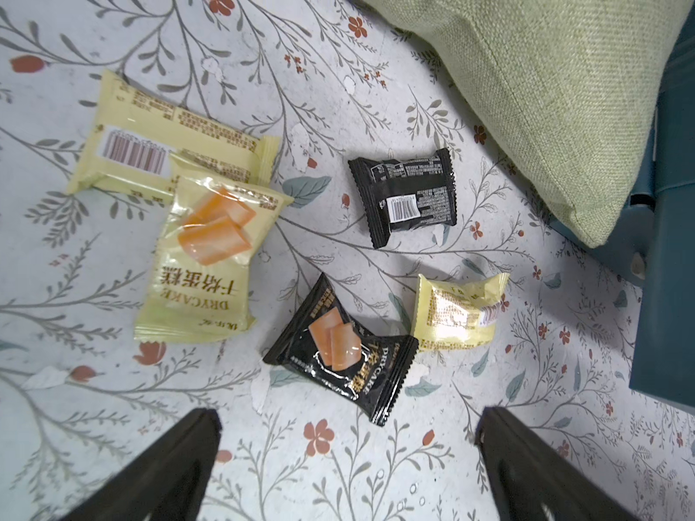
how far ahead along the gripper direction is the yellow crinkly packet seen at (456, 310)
Roughly 8.8 centimetres
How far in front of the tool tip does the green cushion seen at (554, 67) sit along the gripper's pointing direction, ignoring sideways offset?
Roughly 11.5 centimetres
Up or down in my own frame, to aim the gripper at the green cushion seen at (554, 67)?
Up
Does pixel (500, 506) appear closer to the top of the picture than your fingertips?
No
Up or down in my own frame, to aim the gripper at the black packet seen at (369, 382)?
Down
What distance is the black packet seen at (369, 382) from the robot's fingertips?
Roughly 6.9 centimetres
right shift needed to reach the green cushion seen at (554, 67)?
Yes
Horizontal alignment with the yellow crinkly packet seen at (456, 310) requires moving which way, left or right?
Right
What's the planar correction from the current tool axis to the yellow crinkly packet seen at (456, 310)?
6.3 centimetres right, 2.3 centimetres down
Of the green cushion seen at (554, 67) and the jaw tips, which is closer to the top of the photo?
The green cushion seen at (554, 67)
